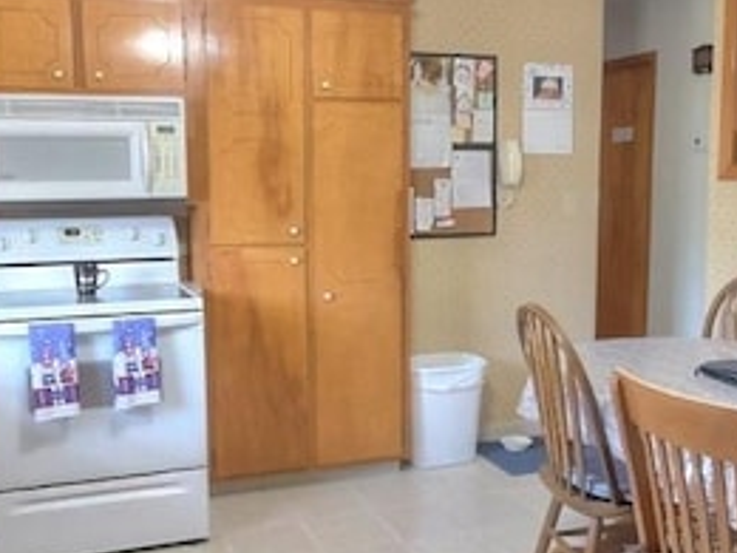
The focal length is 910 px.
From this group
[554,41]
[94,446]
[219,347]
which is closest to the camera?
[94,446]

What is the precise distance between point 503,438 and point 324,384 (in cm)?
110

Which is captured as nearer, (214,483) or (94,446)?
(94,446)

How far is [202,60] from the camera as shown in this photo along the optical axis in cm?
346

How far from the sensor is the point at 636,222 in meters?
5.60

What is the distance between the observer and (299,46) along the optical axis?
3.58 m

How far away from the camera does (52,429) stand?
2.99 meters

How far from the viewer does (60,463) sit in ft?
9.91

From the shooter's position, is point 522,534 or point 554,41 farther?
point 554,41

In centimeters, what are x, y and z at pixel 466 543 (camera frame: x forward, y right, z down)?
(321, 35, 95)

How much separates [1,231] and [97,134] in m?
0.52

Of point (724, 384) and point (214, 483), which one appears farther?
point (214, 483)

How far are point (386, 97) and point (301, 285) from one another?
839 millimetres

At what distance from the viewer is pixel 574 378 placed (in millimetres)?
2351

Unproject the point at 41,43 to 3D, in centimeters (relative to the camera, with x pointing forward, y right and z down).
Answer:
(327, -117, -83)

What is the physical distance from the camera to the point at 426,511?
11.5 ft

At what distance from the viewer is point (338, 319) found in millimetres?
3737

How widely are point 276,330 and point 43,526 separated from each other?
1.13m

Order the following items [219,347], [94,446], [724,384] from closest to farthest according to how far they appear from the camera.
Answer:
1. [724,384]
2. [94,446]
3. [219,347]

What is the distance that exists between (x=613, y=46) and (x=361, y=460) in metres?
3.28

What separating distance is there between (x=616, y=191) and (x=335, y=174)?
8.92ft

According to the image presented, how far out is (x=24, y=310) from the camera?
116 inches

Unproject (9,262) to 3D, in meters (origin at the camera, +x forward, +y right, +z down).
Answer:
(3.35, -1.32, -0.05)
